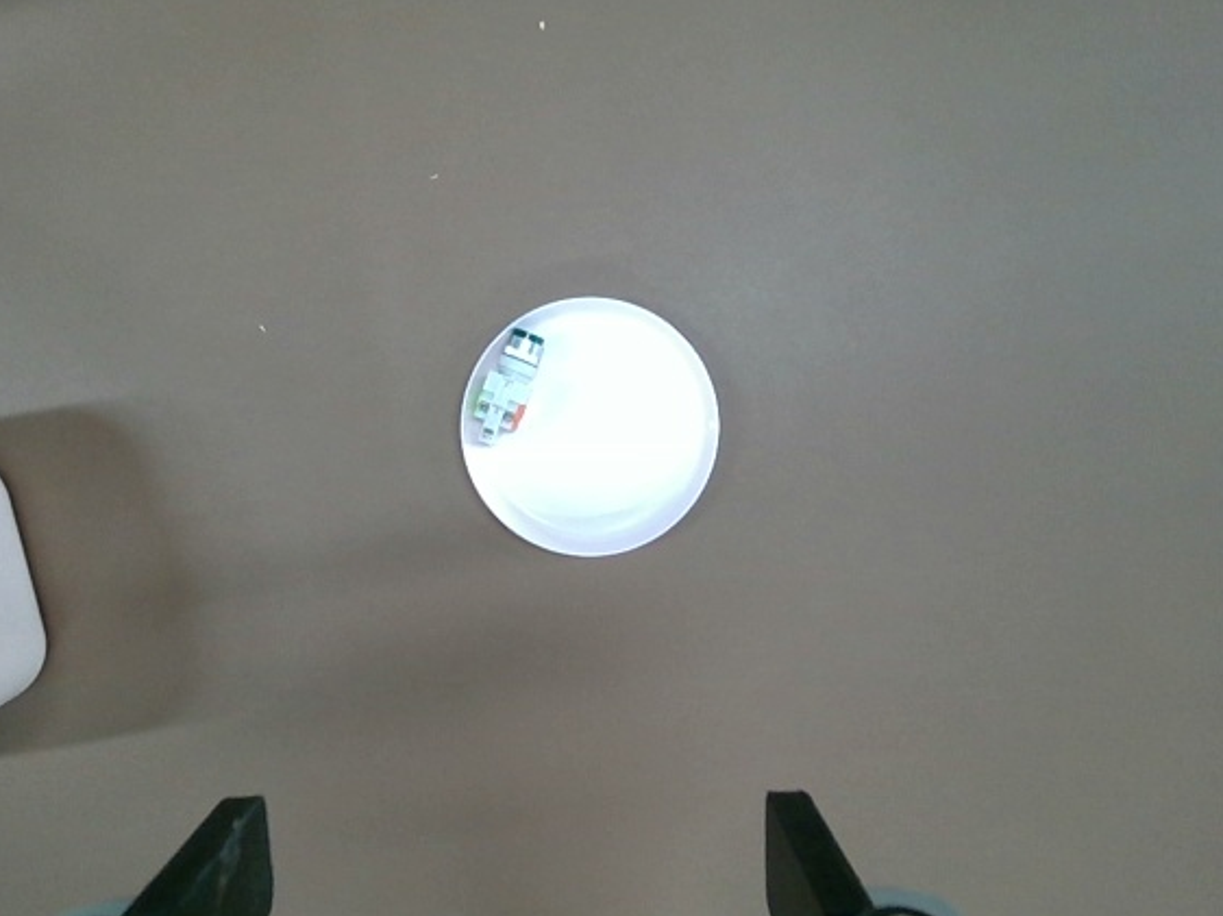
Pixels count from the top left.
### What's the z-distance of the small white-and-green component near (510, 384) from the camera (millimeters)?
About 583 mm.

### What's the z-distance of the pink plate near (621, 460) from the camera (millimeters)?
About 615 mm.

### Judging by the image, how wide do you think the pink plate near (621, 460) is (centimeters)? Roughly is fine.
About 19 cm.

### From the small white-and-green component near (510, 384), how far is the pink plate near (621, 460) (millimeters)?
About 99 mm.

